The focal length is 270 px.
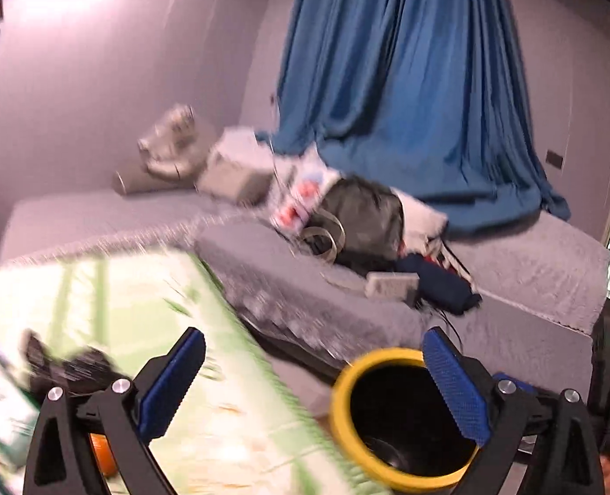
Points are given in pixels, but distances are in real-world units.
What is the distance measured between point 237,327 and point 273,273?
0.508m

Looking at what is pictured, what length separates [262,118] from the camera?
6.936ft

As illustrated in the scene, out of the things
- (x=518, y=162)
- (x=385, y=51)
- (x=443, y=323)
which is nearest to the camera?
(x=443, y=323)

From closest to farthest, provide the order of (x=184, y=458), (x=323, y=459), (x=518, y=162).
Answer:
(x=184, y=458) < (x=323, y=459) < (x=518, y=162)

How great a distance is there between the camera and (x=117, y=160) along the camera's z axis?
1491 mm

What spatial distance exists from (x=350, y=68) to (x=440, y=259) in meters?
1.364

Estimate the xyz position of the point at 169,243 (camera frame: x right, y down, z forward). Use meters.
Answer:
(-0.584, -0.018, 1.062)

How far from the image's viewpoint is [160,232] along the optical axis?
102.3cm

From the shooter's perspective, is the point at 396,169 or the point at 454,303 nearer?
the point at 454,303

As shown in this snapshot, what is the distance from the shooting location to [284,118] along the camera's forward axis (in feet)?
5.843

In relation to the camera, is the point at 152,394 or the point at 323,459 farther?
the point at 323,459

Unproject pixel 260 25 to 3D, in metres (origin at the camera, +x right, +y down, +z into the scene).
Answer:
(-0.453, -2.135, 1.922)

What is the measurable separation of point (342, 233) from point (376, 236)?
0.449 ft

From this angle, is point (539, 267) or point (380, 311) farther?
point (539, 267)

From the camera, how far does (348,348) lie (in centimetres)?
78.5

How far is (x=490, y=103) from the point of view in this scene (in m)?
1.074

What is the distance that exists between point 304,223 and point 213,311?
834 millimetres

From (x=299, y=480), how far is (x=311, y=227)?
102.3 cm

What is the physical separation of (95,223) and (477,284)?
5.833 ft

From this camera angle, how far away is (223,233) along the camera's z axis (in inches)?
44.41

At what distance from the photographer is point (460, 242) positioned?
1.118 metres

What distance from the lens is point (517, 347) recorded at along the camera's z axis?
642 millimetres

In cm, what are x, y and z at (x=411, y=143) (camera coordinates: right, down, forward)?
(62.3, -61.9, 142.4)
